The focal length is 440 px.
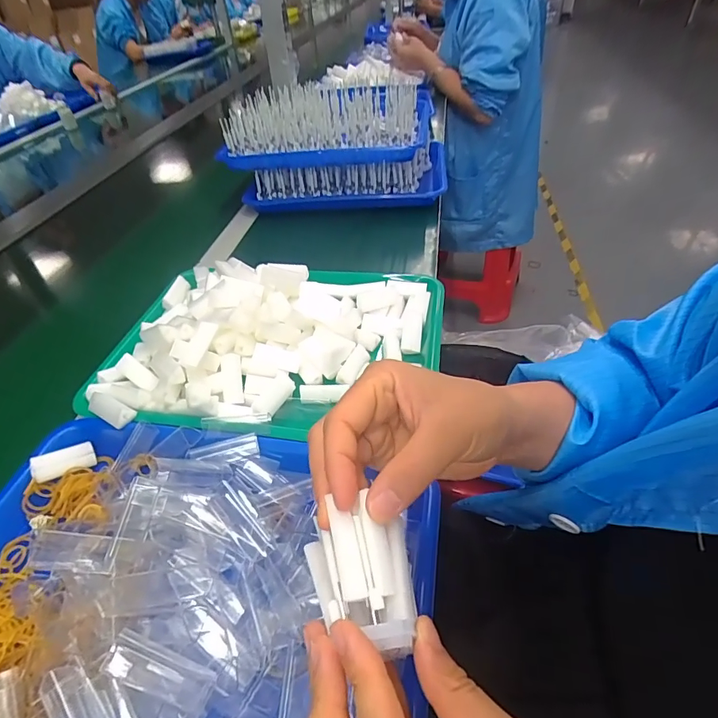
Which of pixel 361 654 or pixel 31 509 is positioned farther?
pixel 31 509

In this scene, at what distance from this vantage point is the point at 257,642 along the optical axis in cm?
25.3

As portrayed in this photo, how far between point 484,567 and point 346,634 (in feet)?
0.969

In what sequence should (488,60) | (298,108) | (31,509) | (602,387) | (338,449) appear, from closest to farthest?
(338,449) < (602,387) < (31,509) < (298,108) < (488,60)

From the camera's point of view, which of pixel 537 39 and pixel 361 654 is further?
pixel 537 39

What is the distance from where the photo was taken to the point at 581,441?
26.8 cm

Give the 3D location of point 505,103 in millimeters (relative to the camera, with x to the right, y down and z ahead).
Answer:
(374, -662, 1173)

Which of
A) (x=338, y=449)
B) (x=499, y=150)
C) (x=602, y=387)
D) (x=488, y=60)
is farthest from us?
(x=499, y=150)

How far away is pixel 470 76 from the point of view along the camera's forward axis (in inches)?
44.16

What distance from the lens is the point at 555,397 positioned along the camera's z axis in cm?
27.7

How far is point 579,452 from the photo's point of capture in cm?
27.0

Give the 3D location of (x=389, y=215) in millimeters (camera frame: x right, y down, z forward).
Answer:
(48, -235, 732)

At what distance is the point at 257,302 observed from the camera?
426 millimetres

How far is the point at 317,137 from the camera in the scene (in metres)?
0.706

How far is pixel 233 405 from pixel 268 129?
1.690ft

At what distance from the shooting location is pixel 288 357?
16.33 inches

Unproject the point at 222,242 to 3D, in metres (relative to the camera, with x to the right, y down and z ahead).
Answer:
(-0.254, -0.215, 0.799)

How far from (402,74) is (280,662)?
147.8 centimetres

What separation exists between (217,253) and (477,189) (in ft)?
2.896

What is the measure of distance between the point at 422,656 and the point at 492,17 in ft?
4.176

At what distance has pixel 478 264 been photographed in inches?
71.01

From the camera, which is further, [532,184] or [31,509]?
[532,184]

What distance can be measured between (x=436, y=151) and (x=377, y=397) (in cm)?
72.9
